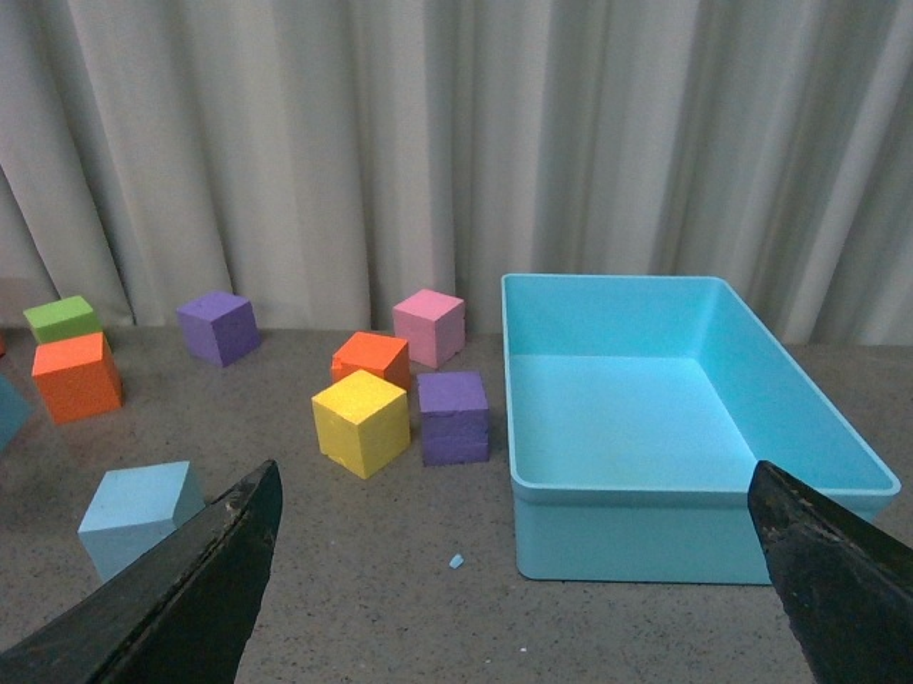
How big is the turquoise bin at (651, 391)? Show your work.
Physical size ≈ 28.0 cm
Opposite edges: (509, 426), (857, 432)
Size in the image = √((857 − 509)² + (432 − 426)²) = 348 px
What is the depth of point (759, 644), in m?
0.36
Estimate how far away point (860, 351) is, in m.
0.69
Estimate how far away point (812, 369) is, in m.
0.66
